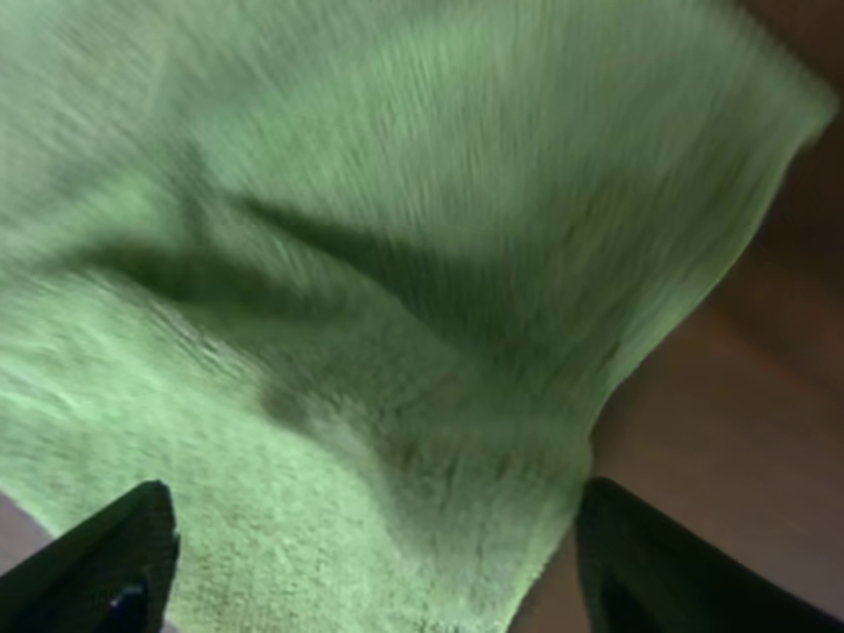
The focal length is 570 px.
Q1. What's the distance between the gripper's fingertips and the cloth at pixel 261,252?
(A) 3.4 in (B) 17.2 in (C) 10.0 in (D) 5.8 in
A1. A

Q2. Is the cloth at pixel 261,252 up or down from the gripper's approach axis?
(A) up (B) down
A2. A

